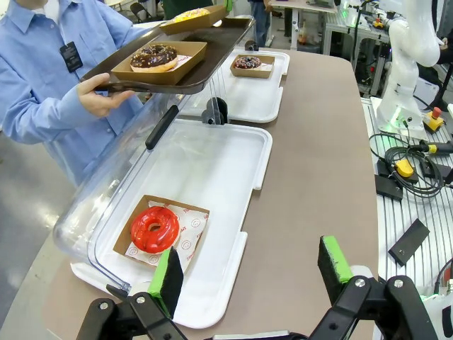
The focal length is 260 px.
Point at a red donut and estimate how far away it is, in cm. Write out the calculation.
Location: (154, 231)
Edge pixels: (134, 243), (176, 216)
Size in pixels = sqrt((176 - 134)**2 + (243 - 216)**2) = 50 px
Actual size ~ 9.0 cm
Distance from the camera = focal length * actual size / size in pixels = 260 * 9.0 / 50 = 46.8 cm
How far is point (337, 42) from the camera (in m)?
2.479
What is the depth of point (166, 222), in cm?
44.2
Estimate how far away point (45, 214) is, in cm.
155.3
